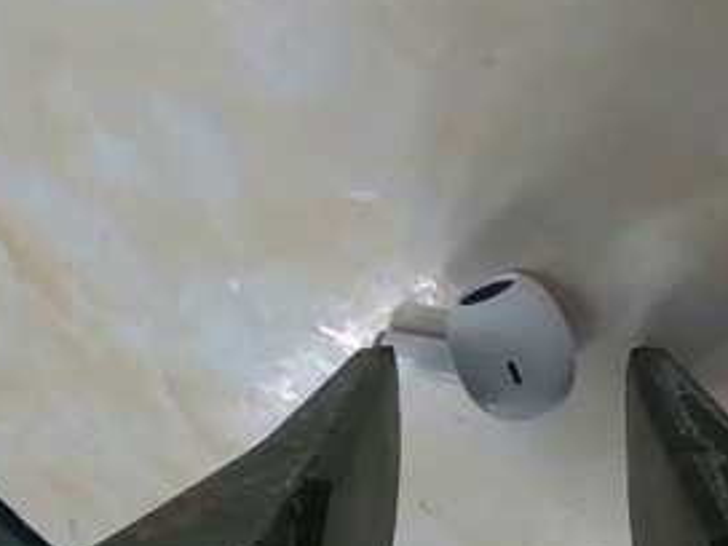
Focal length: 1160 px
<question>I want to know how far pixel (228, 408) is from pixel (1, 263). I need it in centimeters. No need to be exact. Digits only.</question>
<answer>4</answer>
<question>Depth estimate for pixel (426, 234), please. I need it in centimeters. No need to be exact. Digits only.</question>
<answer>15</answer>
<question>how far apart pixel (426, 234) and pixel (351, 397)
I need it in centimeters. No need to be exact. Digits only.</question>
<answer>4</answer>
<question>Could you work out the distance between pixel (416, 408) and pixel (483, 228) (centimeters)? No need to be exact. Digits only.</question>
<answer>4</answer>
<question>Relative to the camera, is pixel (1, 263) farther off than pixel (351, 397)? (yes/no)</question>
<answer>yes</answer>
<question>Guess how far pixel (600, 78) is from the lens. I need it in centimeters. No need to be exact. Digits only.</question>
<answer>13</answer>
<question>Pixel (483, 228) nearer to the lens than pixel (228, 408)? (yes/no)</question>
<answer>yes</answer>
